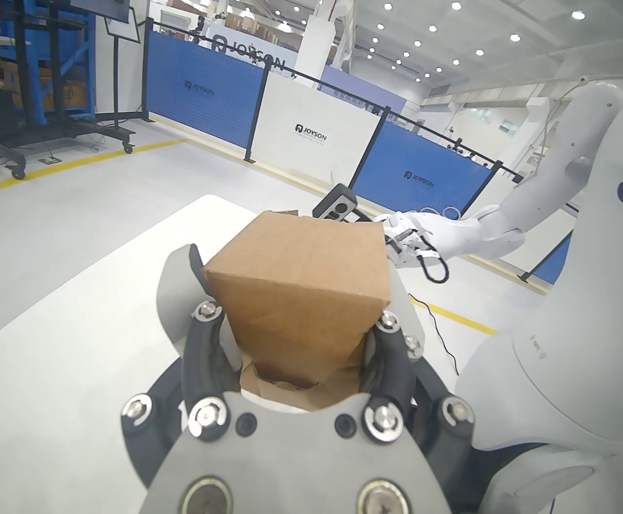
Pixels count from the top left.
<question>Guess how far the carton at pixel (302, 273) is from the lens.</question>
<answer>3.7 in</answer>
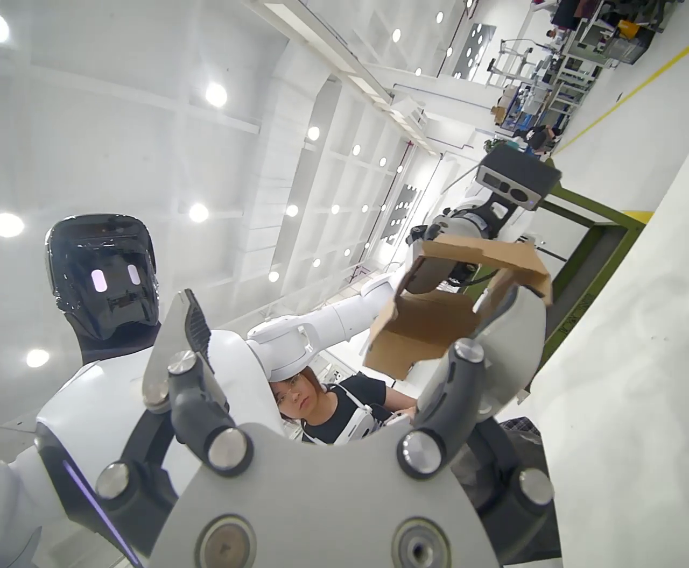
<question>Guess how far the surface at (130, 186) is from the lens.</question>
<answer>124.2 in</answer>
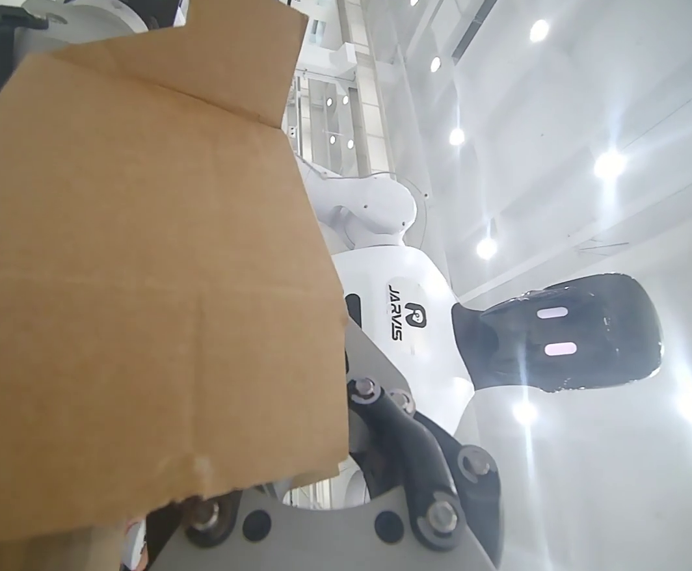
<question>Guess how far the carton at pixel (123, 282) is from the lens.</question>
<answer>2.0 in</answer>
